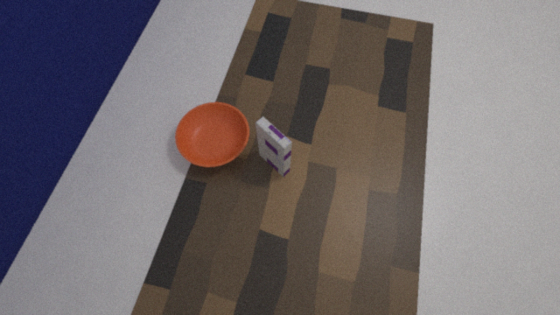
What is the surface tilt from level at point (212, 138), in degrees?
0 degrees

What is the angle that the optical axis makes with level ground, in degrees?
65 degrees

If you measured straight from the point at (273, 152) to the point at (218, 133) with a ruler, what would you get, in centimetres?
10.5 cm

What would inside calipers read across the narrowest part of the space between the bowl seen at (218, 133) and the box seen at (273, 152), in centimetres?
1.6 cm

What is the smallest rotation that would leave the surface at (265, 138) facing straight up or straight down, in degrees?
89 degrees

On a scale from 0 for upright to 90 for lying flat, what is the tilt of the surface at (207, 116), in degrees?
44 degrees

